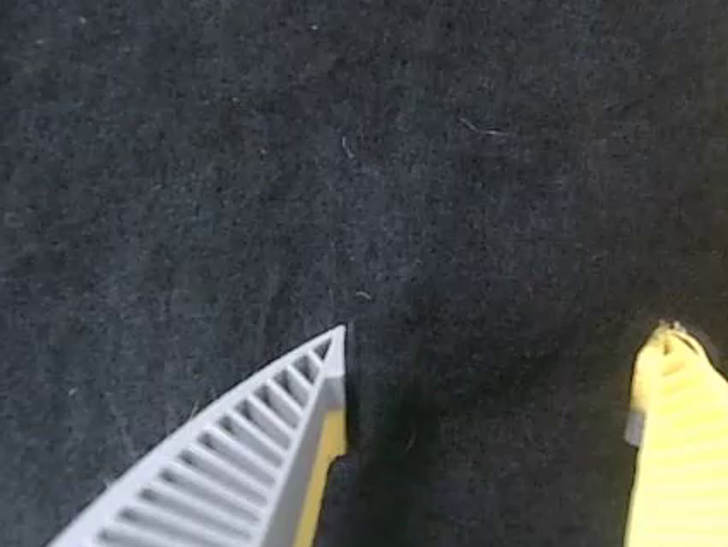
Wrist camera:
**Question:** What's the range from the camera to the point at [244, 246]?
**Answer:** 138 mm

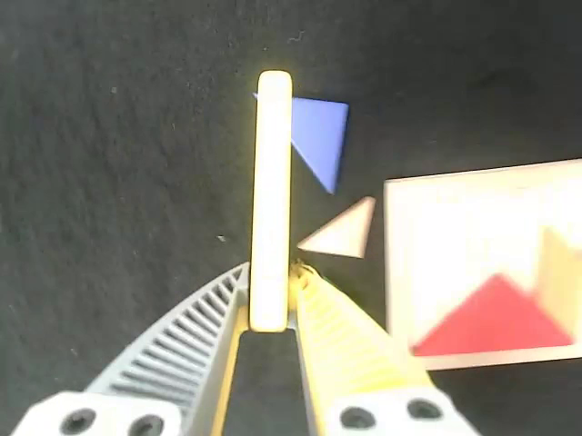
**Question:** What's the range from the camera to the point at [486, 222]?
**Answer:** 225 mm

